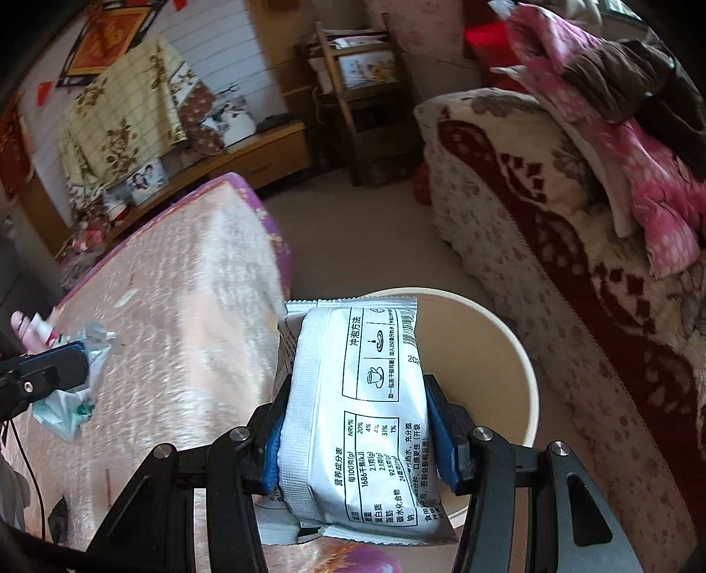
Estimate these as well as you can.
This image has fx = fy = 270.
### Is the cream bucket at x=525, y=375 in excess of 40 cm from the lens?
no

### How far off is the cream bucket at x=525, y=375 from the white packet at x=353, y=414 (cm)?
roughly 20.8 cm

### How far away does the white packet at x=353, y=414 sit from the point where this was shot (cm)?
roughly 8.8 cm

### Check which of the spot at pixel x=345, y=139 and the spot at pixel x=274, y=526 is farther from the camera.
the spot at pixel x=345, y=139

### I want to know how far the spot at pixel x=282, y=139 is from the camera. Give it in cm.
roughly 113.4 cm

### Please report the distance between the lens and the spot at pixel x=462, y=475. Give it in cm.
roughly 6.1 cm

